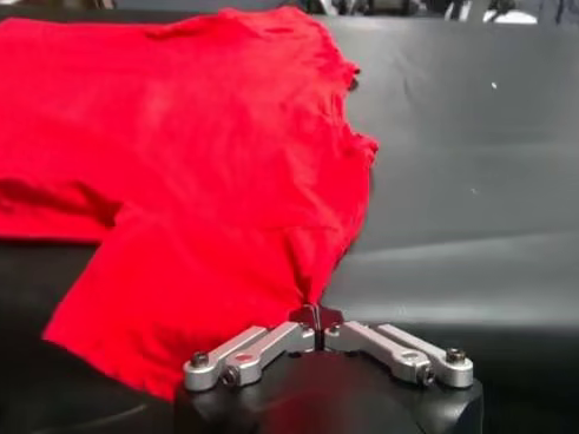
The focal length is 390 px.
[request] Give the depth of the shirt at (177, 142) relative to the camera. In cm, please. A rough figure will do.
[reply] 37 centimetres
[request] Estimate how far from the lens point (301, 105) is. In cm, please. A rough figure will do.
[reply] 41 centimetres
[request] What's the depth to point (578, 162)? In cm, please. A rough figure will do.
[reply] 36 centimetres
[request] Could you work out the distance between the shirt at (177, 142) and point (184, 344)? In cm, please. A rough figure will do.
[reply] 20 centimetres
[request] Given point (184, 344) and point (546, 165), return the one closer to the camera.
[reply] Point (184, 344)
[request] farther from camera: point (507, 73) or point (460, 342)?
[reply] Point (507, 73)
